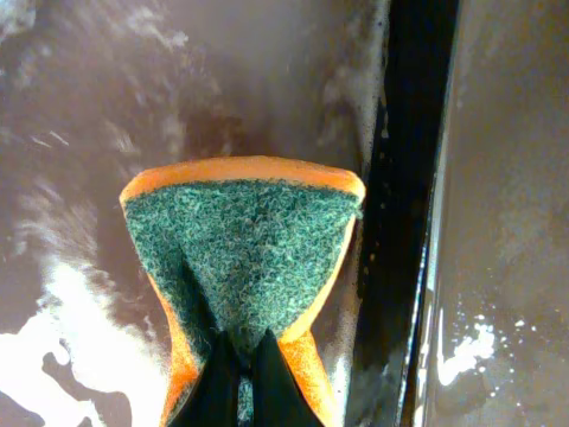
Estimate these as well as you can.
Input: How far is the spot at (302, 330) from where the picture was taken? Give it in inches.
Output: 3.9
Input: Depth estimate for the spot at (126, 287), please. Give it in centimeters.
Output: 12.5
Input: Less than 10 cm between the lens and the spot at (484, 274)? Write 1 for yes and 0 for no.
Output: 0
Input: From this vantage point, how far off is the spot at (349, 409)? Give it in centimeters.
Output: 14.7
